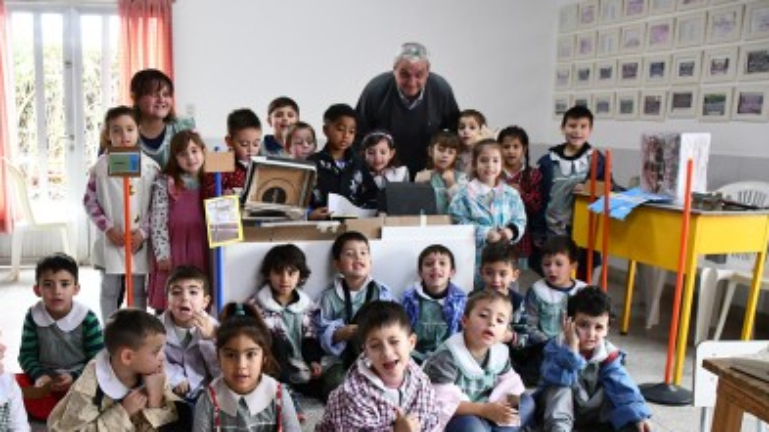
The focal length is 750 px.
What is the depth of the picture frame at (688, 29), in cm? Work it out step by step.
Edge pixels: (690, 13), (690, 46)
Physical size ≈ 22.8 cm
Size in the image = 46 − 13 = 33 px
Distance from the camera = focal length × physical size / size in the image = 750 × 22.8 / 33 = 518.2 cm
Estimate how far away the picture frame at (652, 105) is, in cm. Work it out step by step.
Edge pixels: (652, 89), (652, 118)
Physical size ≈ 21.6 cm
Size in the image = 118 − 89 = 29 px
Distance from the camera = focal length × physical size / size in the image = 750 × 21.6 / 29 = 558.6 cm
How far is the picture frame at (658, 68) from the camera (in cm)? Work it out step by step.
Edge pixels: (656, 55), (656, 85)
Physical size ≈ 22.1 cm
Size in the image = 85 − 55 = 30 px
Distance from the camera = focal length × physical size / size in the image = 750 × 22.1 / 30 = 552.5 cm
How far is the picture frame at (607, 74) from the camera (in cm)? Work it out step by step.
Edge pixels: (606, 59), (606, 86)
Physical size ≈ 21.8 cm
Size in the image = 86 − 59 = 27 px
Distance from the camera = focal length × physical size / size in the image = 750 × 21.8 / 27 = 605.6 cm
